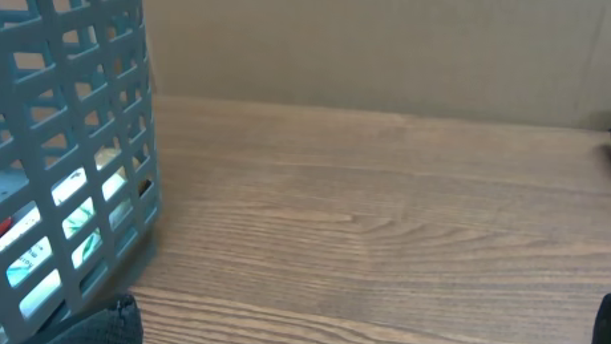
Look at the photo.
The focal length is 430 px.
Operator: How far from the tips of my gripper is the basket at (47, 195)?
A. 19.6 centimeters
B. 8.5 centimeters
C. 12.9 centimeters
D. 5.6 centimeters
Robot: A
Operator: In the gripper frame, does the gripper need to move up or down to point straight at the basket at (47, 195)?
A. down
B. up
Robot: A
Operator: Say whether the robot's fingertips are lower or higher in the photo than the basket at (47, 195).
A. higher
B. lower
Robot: B
